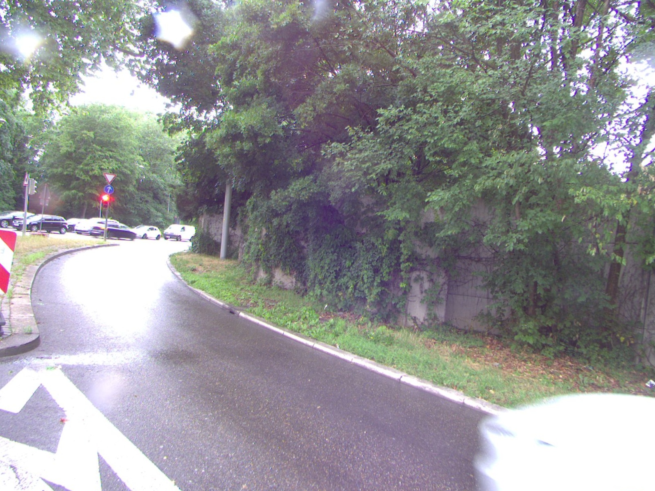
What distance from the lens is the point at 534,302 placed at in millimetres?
8115

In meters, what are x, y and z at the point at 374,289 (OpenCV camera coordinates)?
(1.05, 0.96, 8.97)

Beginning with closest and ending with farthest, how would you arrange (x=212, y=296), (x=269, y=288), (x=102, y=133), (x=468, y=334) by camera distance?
(x=468, y=334), (x=212, y=296), (x=269, y=288), (x=102, y=133)

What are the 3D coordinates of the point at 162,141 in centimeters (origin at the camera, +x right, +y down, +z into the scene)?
(-2576, -1554, 6414)

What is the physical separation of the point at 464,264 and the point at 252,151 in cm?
574

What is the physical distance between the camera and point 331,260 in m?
9.97

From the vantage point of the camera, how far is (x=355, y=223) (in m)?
9.93

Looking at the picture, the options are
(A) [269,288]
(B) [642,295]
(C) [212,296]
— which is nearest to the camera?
(B) [642,295]

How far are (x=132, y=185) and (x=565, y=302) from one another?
64.8 m

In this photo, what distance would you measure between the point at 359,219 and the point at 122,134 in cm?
6096

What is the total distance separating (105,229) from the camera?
114 ft

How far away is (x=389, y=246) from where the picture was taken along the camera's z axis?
28.4 feet

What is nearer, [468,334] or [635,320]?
[635,320]

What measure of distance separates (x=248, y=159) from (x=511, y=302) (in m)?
6.95

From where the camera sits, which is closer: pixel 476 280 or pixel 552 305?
pixel 552 305

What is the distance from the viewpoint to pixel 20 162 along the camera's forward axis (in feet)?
186

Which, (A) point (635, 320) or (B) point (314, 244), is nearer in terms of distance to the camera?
(A) point (635, 320)

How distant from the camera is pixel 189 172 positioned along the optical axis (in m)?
24.2

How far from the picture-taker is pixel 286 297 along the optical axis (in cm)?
1142

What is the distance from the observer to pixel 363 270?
9050 millimetres

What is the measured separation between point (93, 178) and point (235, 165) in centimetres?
6046

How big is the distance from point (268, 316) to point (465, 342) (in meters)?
4.29

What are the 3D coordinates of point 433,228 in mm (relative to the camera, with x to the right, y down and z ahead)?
(2319, -362, 8777)
